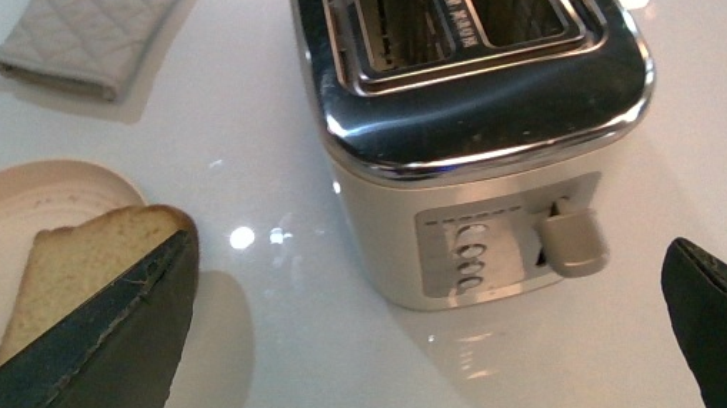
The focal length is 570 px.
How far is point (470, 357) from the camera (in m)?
0.355
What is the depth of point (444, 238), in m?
0.270
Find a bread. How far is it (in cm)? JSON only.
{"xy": [74, 260], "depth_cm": 37.7}
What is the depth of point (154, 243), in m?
0.357
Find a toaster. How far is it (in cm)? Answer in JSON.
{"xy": [477, 70], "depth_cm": 24.4}
